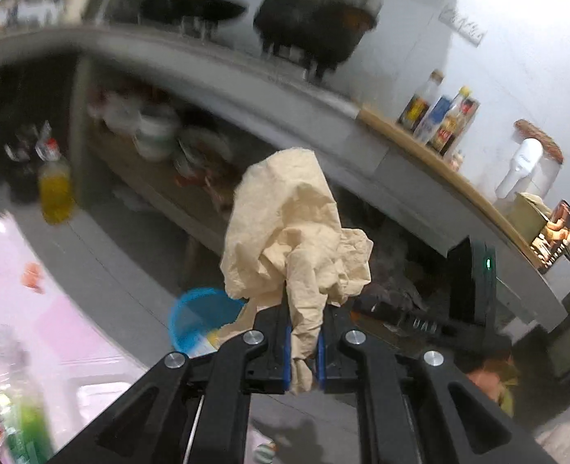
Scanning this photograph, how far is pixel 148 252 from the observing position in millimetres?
909

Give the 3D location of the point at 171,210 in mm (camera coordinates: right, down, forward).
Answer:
(-322, -61, 660)

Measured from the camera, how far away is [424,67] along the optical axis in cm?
60.0

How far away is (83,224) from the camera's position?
824 mm

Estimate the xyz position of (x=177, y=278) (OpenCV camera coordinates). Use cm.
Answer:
(-41.5, 17.7, 89.7)

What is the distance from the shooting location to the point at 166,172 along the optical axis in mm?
730

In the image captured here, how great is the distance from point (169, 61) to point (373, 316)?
1.757 feet

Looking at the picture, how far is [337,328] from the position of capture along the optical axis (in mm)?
88

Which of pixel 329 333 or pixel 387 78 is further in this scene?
pixel 387 78

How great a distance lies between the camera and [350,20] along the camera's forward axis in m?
0.385

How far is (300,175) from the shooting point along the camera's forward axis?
120 millimetres

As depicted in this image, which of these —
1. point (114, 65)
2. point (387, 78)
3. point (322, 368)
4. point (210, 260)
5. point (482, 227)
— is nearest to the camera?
point (322, 368)

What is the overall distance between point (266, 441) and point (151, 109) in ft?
2.936

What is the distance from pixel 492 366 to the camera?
0.454ft

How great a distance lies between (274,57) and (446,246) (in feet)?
1.917

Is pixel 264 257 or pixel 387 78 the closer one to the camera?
pixel 264 257

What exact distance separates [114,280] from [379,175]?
35.43 inches

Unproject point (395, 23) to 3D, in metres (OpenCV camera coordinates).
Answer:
(0.355, -0.692, 0.560)

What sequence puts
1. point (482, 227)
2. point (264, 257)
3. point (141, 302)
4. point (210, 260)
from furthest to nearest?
point (210, 260) → point (141, 302) → point (482, 227) → point (264, 257)

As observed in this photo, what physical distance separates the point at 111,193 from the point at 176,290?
0.612 meters

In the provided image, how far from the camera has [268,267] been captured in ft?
0.395

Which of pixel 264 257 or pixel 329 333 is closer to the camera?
pixel 329 333

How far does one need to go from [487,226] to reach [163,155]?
0.864 meters
